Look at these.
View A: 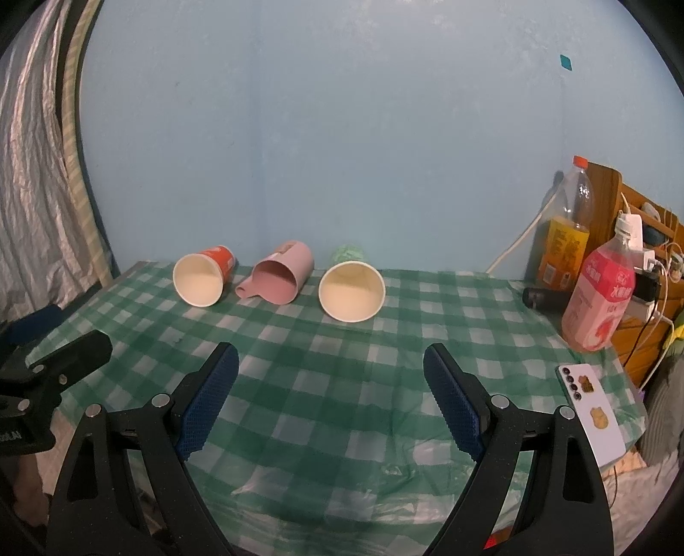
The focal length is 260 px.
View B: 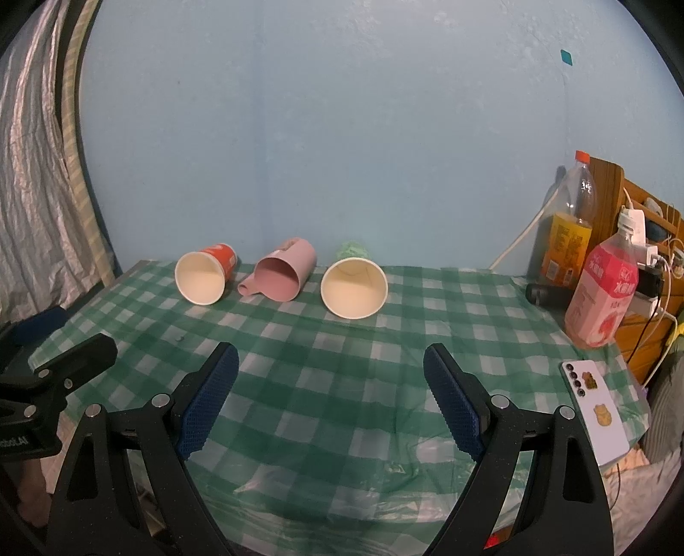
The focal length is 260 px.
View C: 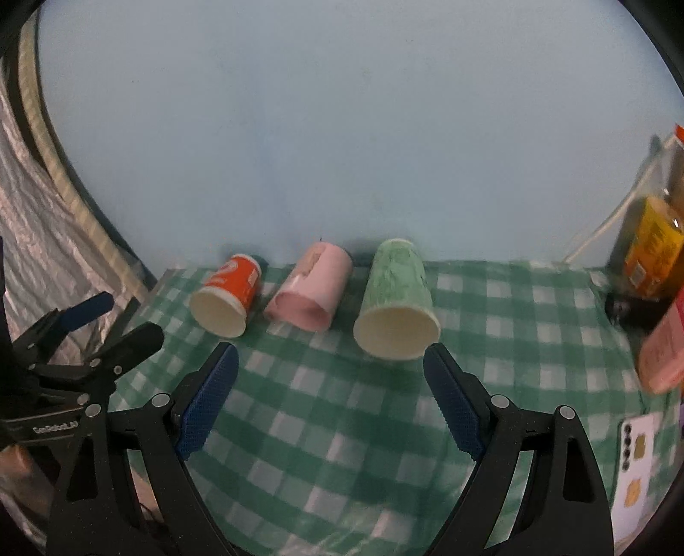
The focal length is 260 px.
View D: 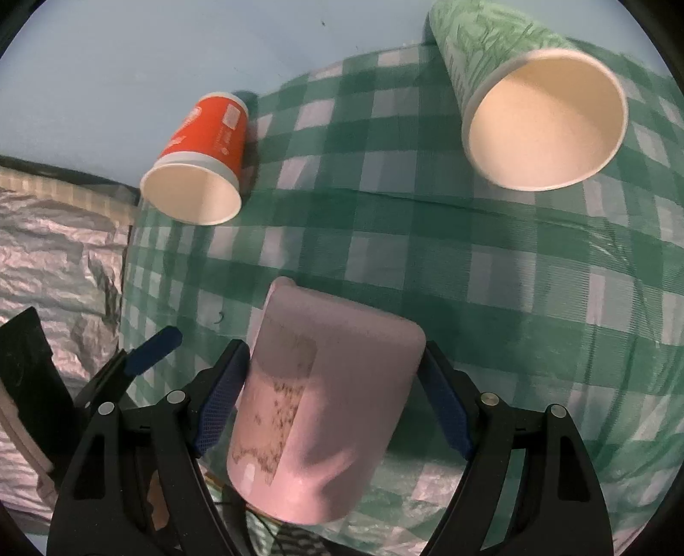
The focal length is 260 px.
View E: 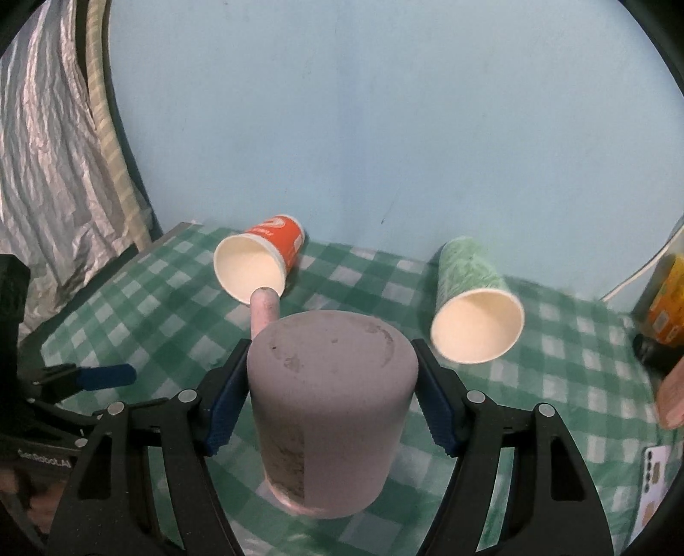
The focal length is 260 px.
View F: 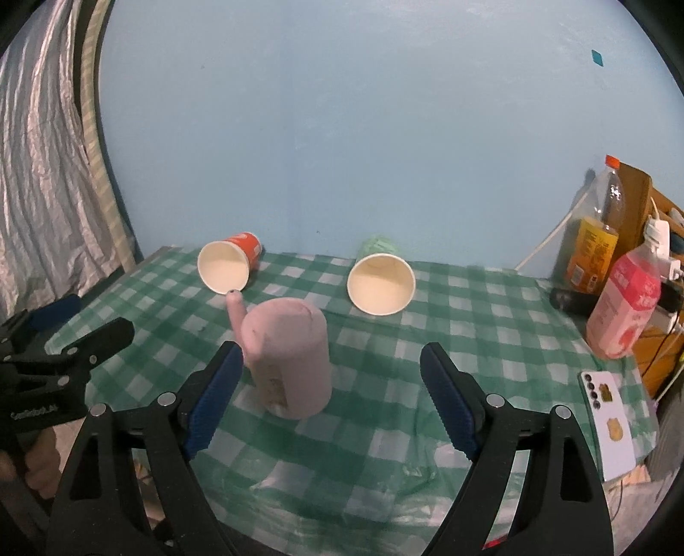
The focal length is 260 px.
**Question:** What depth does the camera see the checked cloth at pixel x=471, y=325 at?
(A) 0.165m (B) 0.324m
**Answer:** (B)

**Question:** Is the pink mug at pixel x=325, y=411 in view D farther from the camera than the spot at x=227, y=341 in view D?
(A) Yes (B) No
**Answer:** (B)

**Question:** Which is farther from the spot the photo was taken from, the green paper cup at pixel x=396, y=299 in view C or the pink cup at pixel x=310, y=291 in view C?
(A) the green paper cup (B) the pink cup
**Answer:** (B)

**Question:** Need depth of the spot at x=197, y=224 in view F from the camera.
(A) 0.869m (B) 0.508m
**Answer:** (B)

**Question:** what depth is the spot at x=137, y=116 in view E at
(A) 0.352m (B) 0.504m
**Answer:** (A)

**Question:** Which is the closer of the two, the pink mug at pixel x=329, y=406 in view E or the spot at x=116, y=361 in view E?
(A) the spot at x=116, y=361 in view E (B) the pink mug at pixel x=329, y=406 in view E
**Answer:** (B)

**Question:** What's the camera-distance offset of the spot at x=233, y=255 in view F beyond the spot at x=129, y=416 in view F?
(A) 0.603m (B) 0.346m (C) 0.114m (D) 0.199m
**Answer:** (B)

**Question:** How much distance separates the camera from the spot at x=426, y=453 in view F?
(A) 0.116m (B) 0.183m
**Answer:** (B)

